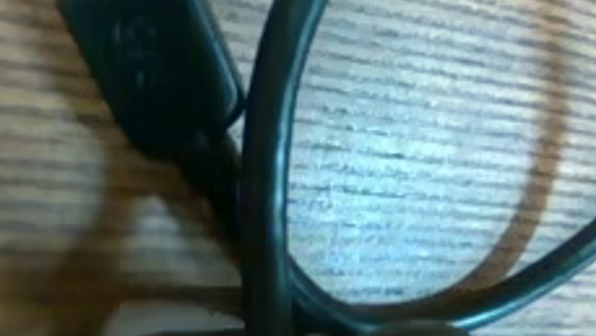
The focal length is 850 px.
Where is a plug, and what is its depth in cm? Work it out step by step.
Location: (136, 11)
Endpoints: (85, 59), (203, 0)
Size in the image = √((203 − 85)² + (59 − 0)²) = 132 px
Physical size ≈ 1.5 cm
Distance = focal length × physical size ÷ size in the image = 850 × 1.5 ÷ 132 = 9.7 cm
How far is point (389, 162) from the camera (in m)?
0.129
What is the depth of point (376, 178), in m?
0.129
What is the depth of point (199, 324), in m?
0.118
